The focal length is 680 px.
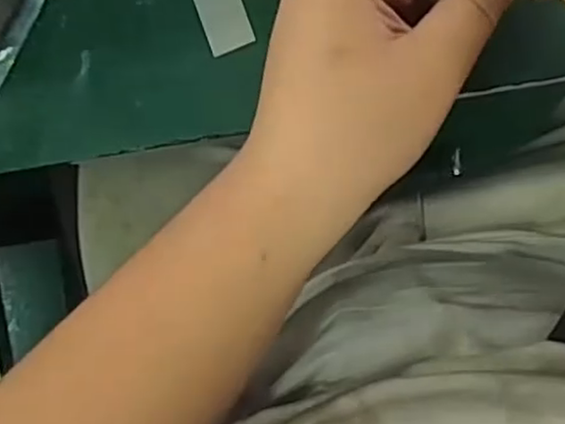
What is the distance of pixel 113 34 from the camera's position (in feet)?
1.133

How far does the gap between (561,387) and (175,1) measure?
0.825 ft

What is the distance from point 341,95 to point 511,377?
146mm

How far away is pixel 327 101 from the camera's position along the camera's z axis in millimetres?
246

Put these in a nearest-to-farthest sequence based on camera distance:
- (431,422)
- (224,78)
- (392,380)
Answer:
(431,422) → (392,380) → (224,78)

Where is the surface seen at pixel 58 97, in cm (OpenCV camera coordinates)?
(-11.2, -5.7, 35.2)

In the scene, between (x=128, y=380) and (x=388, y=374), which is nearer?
(x=128, y=380)

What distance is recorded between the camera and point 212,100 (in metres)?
0.339

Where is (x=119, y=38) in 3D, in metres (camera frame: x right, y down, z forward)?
(-0.080, -0.086, 0.345)

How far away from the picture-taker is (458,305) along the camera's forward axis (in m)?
0.343

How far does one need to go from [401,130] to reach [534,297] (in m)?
0.148

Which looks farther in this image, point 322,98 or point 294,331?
point 294,331

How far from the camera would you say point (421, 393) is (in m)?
0.293

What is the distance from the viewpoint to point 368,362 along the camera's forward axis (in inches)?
13.27

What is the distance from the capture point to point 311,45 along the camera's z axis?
0.249 meters

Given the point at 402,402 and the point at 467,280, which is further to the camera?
the point at 467,280

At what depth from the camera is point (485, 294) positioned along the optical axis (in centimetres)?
34.8

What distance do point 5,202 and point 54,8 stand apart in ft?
0.802

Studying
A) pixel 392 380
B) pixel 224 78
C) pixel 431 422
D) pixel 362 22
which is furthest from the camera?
pixel 224 78

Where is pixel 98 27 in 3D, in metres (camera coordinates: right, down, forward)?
(-0.091, -0.092, 0.347)

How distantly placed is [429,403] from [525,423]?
1.58 inches

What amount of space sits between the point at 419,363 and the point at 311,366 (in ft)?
0.194

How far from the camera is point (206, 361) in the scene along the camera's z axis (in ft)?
0.868
